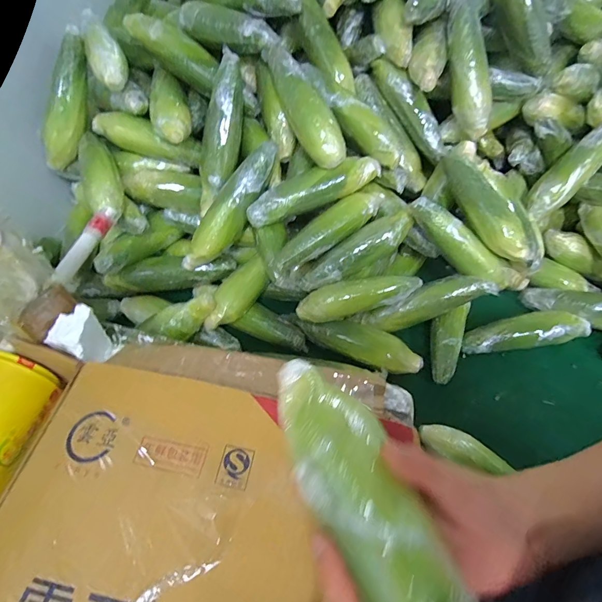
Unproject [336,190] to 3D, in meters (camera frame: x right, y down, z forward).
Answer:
(0.063, -0.194, 0.659)

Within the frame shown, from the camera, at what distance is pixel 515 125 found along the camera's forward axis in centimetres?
77.0

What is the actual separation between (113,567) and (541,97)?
36.58 inches

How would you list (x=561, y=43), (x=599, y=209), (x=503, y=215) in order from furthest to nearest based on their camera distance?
(x=561, y=43)
(x=599, y=209)
(x=503, y=215)

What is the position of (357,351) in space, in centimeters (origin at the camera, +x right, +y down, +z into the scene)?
(9.8, 8.7, 64.6)

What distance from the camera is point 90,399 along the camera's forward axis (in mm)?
345

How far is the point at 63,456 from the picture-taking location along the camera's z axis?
1.035 ft

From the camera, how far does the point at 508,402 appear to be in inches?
25.56

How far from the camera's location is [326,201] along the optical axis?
0.662 meters

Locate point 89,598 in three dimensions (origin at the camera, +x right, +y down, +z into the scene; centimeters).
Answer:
(-14.6, 20.6, 25.9)

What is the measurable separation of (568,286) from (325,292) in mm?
493

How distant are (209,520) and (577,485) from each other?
25.7 centimetres

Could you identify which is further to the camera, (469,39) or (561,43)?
(561,43)

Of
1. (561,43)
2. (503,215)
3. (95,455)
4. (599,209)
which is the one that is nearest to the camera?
(95,455)

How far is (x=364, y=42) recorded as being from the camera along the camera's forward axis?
0.681 metres

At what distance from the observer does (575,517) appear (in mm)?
231

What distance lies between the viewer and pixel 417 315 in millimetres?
663

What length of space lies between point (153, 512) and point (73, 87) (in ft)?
2.399

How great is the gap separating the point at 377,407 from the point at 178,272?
19.27 inches

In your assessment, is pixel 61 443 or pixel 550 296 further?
pixel 550 296

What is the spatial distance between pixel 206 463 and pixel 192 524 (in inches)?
1.75

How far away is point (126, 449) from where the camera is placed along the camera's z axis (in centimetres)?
31.7

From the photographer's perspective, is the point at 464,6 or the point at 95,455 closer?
the point at 95,455
